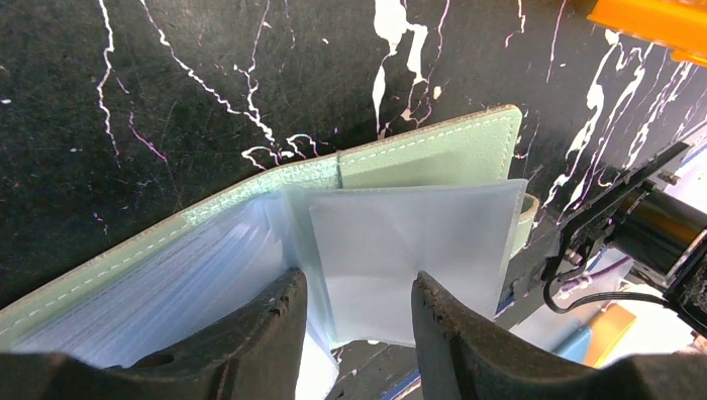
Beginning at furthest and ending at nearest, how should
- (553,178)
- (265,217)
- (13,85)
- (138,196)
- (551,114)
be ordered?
1. (553,178)
2. (551,114)
3. (265,217)
4. (138,196)
5. (13,85)

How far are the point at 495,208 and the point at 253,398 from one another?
80mm

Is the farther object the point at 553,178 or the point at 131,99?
the point at 553,178

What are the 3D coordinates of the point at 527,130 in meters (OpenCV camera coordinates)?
(0.081, -0.032, 0.202)

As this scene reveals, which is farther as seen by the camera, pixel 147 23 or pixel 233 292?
pixel 233 292

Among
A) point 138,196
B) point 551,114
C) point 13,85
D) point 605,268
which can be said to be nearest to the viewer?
point 13,85

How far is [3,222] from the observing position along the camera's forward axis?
0.09m

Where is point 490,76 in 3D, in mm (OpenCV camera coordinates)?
(50, -45, 161)

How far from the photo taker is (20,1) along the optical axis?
0.07 metres

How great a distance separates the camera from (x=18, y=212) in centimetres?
8.7

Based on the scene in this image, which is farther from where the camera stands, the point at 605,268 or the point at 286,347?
the point at 605,268

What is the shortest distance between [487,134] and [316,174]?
55 millimetres

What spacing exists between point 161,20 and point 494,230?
0.321 feet

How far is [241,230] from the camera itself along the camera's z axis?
118mm

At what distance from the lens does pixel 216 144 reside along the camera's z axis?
107mm

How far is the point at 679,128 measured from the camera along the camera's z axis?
1.243ft

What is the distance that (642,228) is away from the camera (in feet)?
1.16

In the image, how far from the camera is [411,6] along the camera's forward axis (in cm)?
12.1

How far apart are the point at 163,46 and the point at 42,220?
0.04 metres

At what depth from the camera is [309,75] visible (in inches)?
4.43

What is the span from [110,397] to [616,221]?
0.41 meters

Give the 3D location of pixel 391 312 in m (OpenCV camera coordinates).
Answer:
(0.015, 0.043, 0.166)

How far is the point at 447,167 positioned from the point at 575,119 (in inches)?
5.07
